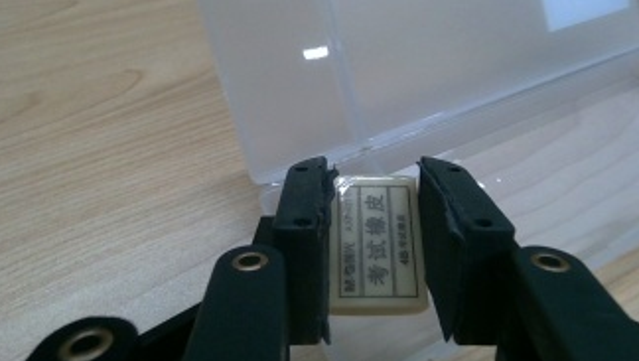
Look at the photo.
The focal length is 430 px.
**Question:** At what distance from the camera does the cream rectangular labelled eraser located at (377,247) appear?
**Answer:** Approximately 97 millimetres.

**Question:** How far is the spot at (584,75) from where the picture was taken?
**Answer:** Approximately 194 millimetres.

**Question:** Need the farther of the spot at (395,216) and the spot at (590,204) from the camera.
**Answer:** The spot at (590,204).

